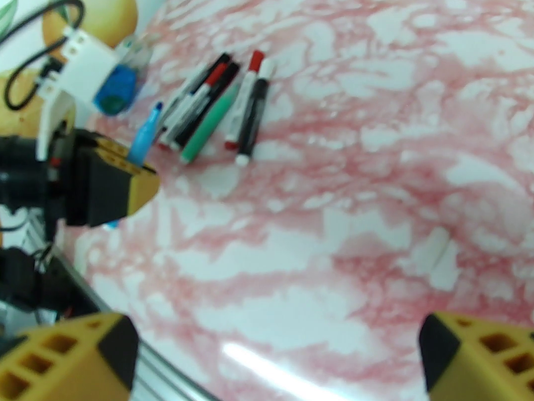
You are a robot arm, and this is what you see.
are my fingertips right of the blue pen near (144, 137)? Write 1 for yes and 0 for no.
1
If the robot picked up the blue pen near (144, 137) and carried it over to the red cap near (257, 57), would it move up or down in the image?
Up.
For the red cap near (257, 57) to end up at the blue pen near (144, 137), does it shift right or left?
Left.
